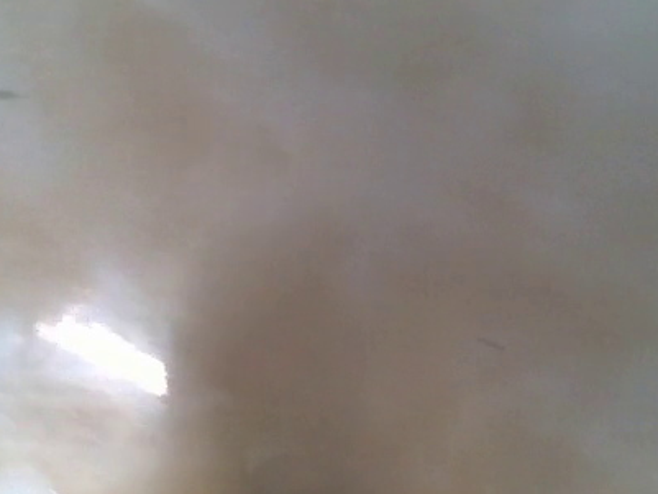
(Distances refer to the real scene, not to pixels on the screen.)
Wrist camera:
The distance separating the point at 434,107 and the point at 626,176 is roughly 2.5 cm.
The image puts the point at 64,434 at a depth of 9.3 cm.
The straight-line distance between the point at 358,196 and the point at 242,77 is 2.0 cm.
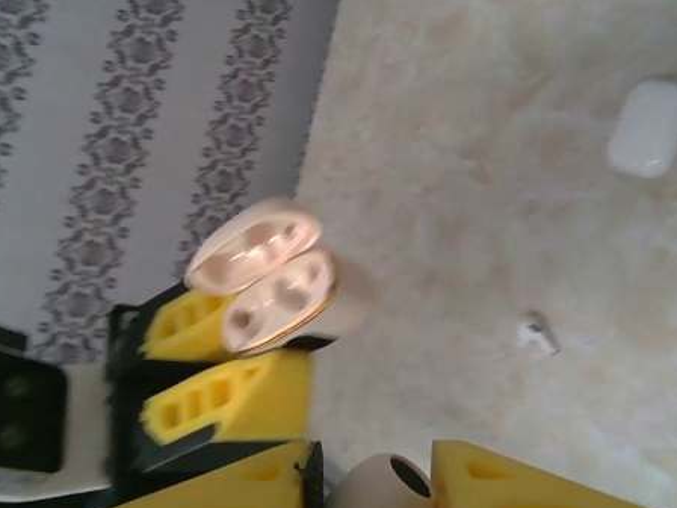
The distance separating the point at 655,401 and the small closed white pebble-shaped case at pixel 652,127 is roughly 16.4 cm.
The image puts the small closed white pebble-shaped case at pixel 652,127 at a depth of 35.0 cm.
The straight-line distance between the point at 363,71 and the point at 510,250 is 31.9 cm.
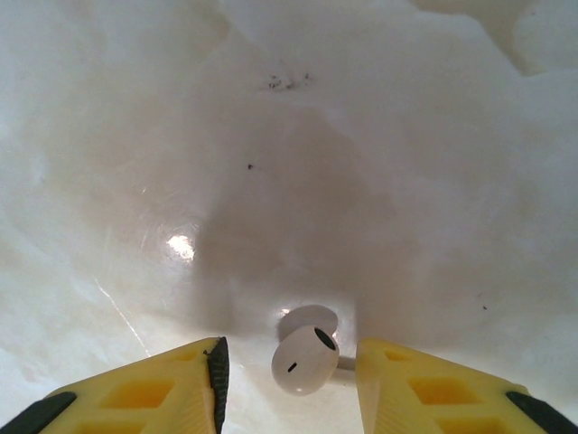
The distance separating the point at 496,220 and the wireless bluetooth earbuds at pixel 305,360 is roughly 5.8 cm.
The image puts the wireless bluetooth earbuds at pixel 305,360 at a depth of 9.1 cm.
The straight-line distance between the point at 549,287 and the point at 541,33 is 6.0 cm.
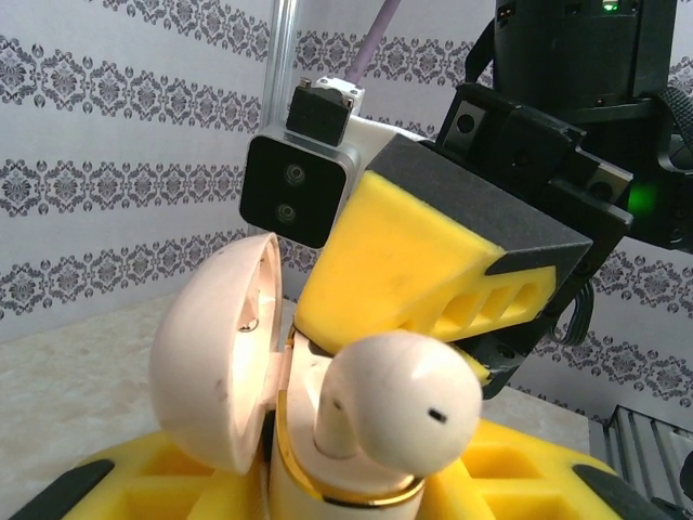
The distance separating the point at 77,94 and the charging case at pixel 217,358 is roughly 63.6 cm.
The image puts the point at 517,28 at a depth of 17.5 cm.
The straight-line distance between the point at 551,356 and the point at 531,82 is 63.3 cm.
